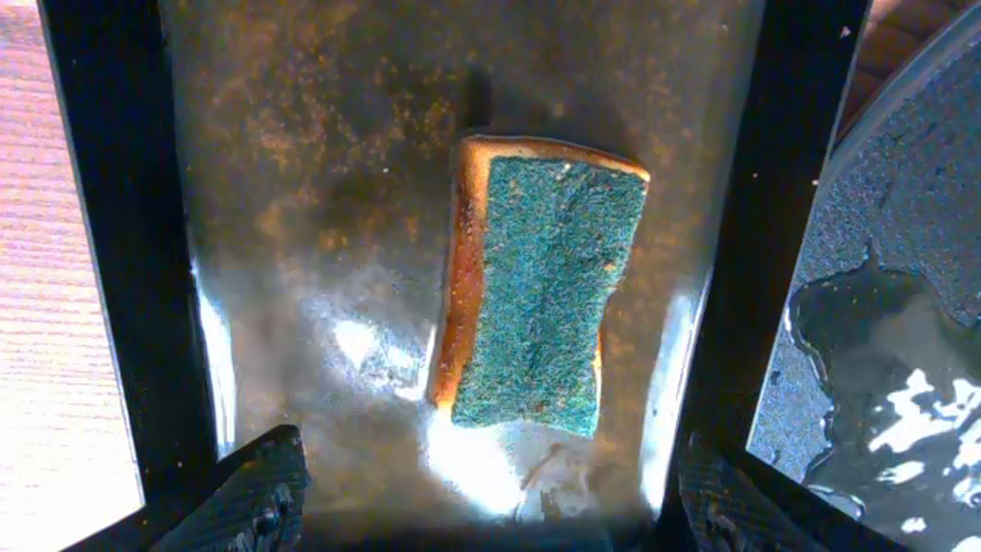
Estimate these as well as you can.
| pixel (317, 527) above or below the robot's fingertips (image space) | Below |
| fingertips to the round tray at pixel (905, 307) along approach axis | 10.2 cm |
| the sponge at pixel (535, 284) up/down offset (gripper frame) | Up by 0.6 cm |
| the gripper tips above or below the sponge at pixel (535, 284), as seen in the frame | Below |
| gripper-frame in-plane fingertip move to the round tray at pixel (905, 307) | Right by 16.6 cm, down by 2.6 cm |
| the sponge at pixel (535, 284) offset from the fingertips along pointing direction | 6.0 cm |
